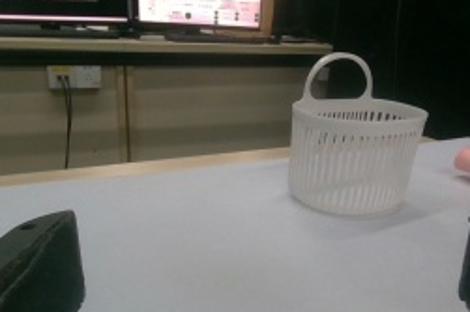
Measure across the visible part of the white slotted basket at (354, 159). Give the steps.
Real size ≈ 12.0 cm
Edge pixels: (292, 120), (415, 155)
Size in the image = √((415 − 292)² + (155 − 120)²) = 128 px
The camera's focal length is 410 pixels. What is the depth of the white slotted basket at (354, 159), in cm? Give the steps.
Depth = focal length × real size ÷ size in the image = 410 × 12.0 ÷ 128 = 38.4 cm
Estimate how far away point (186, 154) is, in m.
1.659
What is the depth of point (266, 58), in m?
1.608
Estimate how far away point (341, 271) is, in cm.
30.3
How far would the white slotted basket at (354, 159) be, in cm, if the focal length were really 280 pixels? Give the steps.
Depth = focal length × real size ÷ size in the image = 280 × 12.0 ÷ 128 = 26.2 cm
